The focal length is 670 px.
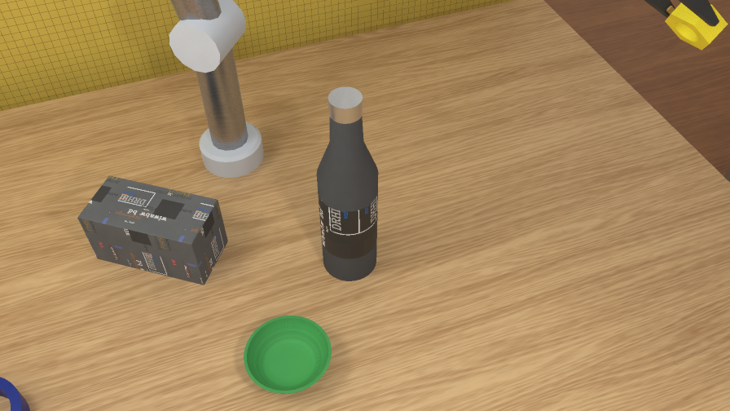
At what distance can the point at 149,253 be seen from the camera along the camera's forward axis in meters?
0.714

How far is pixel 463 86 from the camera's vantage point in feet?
3.161

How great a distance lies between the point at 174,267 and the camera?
72.2 centimetres

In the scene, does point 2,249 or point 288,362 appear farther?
point 2,249

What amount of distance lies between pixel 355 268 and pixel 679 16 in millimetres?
387

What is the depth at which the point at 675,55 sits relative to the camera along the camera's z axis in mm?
2431

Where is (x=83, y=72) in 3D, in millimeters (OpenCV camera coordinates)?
(-411, -195, 983)

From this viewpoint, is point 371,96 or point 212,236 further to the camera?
point 371,96

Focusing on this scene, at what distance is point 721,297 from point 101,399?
0.645 m

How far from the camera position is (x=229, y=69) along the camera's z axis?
745 millimetres

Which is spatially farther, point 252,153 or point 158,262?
point 252,153

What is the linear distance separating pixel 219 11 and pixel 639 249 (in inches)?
20.97

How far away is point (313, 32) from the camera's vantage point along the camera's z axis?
42.36 inches

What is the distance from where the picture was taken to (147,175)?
0.844 m

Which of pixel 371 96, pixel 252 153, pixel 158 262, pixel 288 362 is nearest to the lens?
pixel 288 362

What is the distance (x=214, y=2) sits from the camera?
27.36 inches

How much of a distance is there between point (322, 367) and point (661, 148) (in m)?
0.537

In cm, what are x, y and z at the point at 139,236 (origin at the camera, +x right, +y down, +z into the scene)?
(-23.3, 3.2, 69.6)

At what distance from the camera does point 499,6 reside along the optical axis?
110.3 cm

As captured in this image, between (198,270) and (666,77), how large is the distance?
211.2cm

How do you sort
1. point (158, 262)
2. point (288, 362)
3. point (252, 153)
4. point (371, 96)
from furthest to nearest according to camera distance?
point (371, 96), point (252, 153), point (158, 262), point (288, 362)

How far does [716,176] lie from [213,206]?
24.23 inches

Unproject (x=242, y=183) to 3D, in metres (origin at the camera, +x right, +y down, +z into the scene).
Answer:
(-0.152, -0.027, 0.834)
